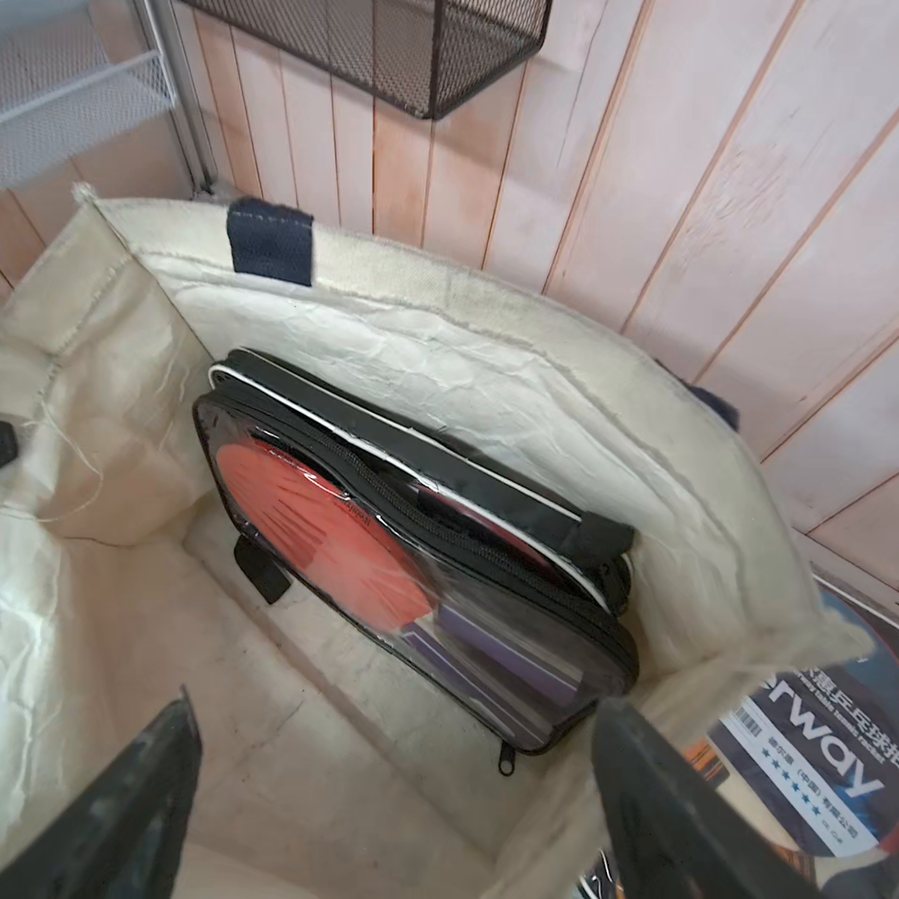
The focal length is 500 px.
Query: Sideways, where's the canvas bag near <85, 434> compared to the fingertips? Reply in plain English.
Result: That's 157 millimeters to the left.
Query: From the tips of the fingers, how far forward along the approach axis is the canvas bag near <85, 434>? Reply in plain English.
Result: 157 millimeters along the approach axis.
